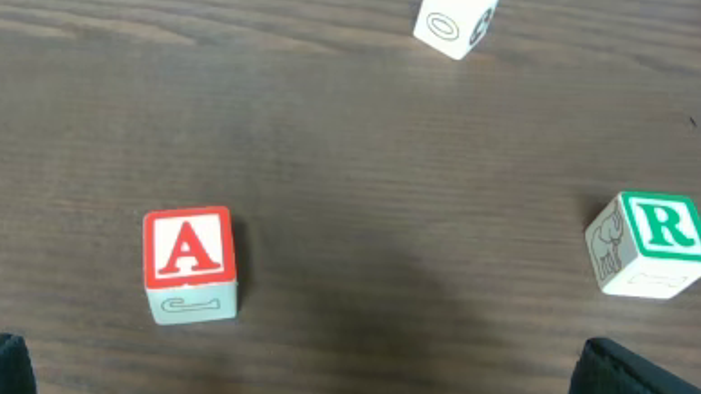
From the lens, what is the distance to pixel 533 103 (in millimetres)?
303

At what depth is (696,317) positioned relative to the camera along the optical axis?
247 mm

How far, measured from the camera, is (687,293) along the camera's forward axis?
25.3 centimetres

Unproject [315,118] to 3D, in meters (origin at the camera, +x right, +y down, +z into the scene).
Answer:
(-0.017, -0.037, 0.275)

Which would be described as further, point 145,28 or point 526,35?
point 526,35

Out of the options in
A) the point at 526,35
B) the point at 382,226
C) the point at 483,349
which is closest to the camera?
the point at 483,349

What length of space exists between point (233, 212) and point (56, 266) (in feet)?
0.232

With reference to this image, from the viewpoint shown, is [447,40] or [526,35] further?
[526,35]

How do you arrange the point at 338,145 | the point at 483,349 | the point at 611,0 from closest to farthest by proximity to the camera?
1. the point at 483,349
2. the point at 338,145
3. the point at 611,0

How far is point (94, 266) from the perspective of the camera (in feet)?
0.712

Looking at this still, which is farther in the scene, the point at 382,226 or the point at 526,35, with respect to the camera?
the point at 526,35

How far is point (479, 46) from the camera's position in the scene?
0.322 metres

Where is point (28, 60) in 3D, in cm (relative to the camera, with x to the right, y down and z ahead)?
(-15.8, -6.6, 26.9)

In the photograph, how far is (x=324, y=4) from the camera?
0.324 meters

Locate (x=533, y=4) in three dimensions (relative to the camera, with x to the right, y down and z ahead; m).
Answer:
(0.107, -0.114, 0.350)

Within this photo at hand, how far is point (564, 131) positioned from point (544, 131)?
0.010 m

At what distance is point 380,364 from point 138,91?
0.165 metres

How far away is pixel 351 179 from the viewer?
25.9 cm

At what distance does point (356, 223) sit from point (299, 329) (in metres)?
0.052

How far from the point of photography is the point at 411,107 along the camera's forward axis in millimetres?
288

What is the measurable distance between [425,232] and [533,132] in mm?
85

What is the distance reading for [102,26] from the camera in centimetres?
28.9

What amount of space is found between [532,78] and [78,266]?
0.238 m
